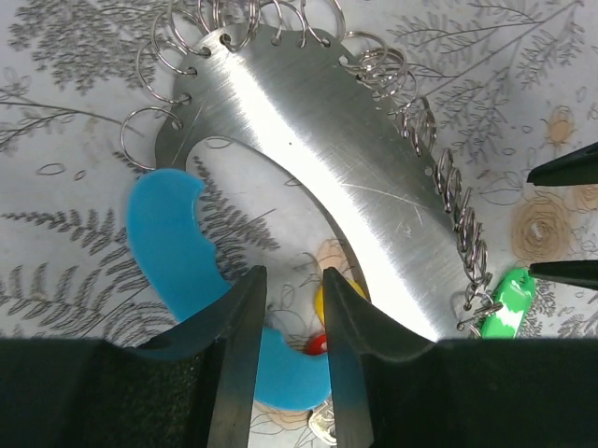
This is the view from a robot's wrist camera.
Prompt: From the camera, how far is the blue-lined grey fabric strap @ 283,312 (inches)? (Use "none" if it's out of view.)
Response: none

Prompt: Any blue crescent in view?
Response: yes

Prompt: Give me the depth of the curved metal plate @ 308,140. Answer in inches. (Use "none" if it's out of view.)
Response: 5.9

